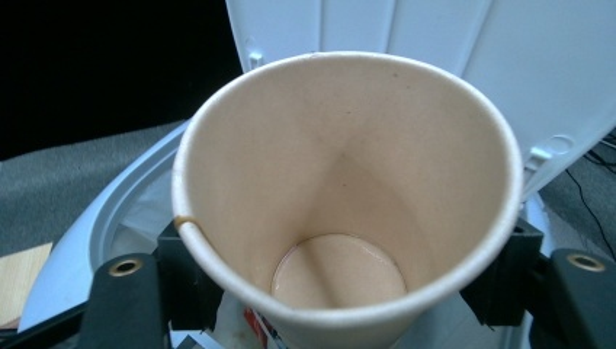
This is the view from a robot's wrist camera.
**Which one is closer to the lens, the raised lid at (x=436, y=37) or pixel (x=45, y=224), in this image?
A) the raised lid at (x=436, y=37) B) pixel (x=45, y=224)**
A

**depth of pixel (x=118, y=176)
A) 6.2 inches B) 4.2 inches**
A

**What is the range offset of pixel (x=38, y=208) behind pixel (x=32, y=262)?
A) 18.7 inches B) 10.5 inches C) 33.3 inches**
C

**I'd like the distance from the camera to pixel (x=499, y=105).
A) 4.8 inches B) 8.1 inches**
A

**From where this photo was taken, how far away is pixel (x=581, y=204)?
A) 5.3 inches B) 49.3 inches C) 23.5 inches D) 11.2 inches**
B

